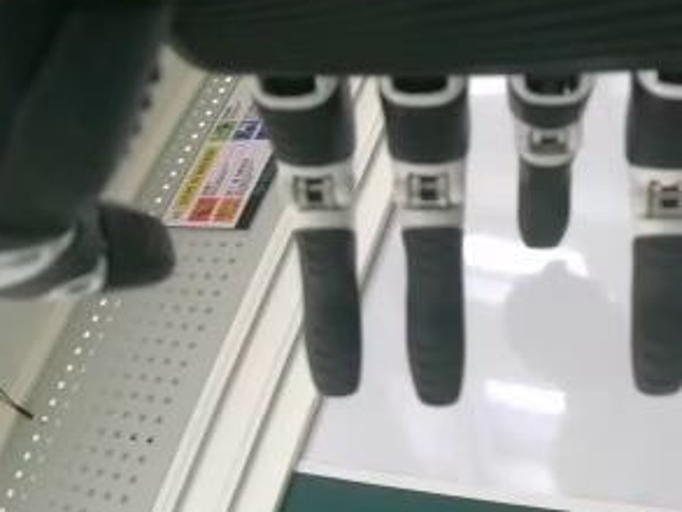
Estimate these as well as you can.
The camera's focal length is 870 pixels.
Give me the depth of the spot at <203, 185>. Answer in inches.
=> 51 inches.
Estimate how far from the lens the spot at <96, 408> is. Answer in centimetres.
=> 110 centimetres.
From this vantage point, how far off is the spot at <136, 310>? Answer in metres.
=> 1.19 metres.
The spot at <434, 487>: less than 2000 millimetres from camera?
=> Yes.
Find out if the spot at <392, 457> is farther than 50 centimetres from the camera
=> Yes.
